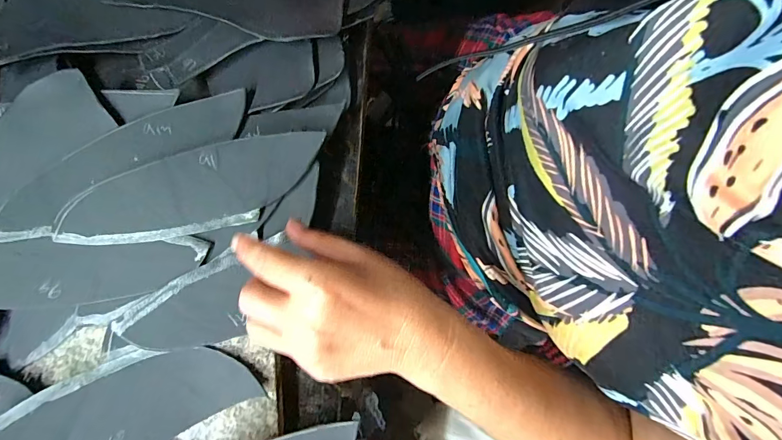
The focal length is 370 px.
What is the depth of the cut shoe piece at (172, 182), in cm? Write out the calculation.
Opposite edges: (59, 219), (312, 163)
True size ≈ 21.5 cm
Apparent size = sqrt((312 - 59)^2 + (219 - 163)^2) = 259 px
Depth = focal length * true size / apparent size = 370 * 21.5 / 259 = 30.7 cm
